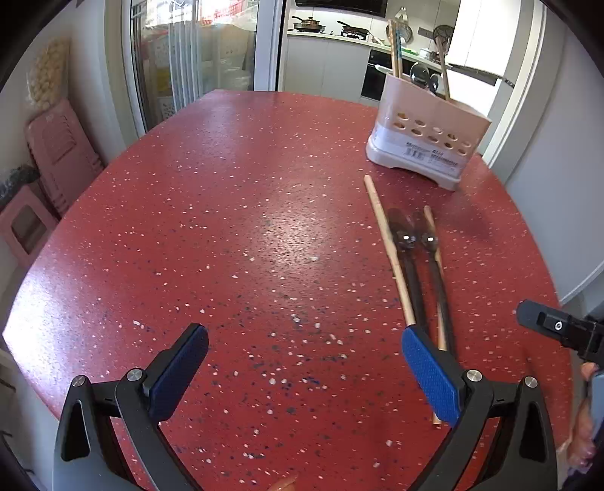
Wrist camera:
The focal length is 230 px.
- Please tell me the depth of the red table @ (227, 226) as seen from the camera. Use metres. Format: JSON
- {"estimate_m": 0.207}
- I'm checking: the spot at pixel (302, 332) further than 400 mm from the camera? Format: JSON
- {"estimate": false}
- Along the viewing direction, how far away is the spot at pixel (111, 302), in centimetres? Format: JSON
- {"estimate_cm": 14.7}
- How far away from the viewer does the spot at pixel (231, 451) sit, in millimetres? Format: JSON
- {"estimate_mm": 103}
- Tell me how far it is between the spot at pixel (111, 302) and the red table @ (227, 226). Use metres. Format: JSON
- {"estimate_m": 0.130}
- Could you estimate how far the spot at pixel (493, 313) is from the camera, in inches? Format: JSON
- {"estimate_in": 7.0}
